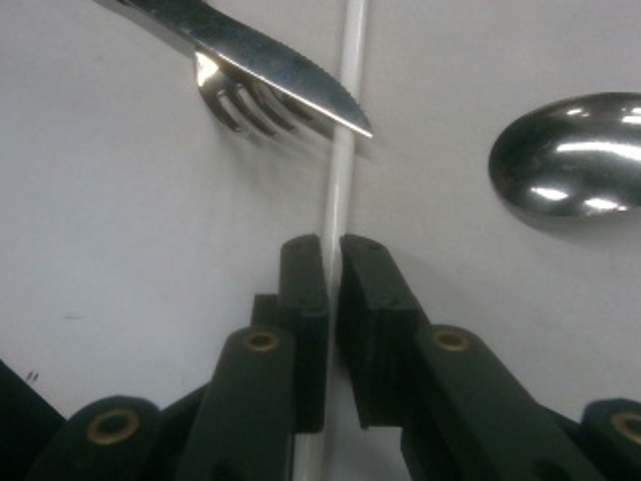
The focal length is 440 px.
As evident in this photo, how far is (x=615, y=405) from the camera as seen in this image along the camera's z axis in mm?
58

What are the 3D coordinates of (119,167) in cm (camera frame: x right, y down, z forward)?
(-6.2, -2.2, 12.9)

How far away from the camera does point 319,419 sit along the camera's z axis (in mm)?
76

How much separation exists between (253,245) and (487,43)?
103 millimetres

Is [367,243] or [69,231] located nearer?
[367,243]

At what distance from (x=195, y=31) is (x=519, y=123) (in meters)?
0.106

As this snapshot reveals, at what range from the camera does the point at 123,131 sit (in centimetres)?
13.4

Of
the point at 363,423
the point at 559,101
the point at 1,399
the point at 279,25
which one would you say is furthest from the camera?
the point at 279,25

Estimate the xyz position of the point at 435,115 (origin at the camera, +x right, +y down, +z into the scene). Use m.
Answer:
(0.035, -0.038, 0.136)

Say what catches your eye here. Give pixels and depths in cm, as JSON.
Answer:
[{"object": "spoon", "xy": [603, 153], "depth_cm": 12.0}, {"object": "knife", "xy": [267, 63], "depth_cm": 13.6}]

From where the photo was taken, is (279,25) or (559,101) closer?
(559,101)

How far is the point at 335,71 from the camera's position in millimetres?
143

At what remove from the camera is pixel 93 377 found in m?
0.105

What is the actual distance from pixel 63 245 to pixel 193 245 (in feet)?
0.125

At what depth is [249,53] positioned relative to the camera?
13.7 centimetres

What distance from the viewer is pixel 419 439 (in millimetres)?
65

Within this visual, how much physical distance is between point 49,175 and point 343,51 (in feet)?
0.337

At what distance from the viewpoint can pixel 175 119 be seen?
0.446ft
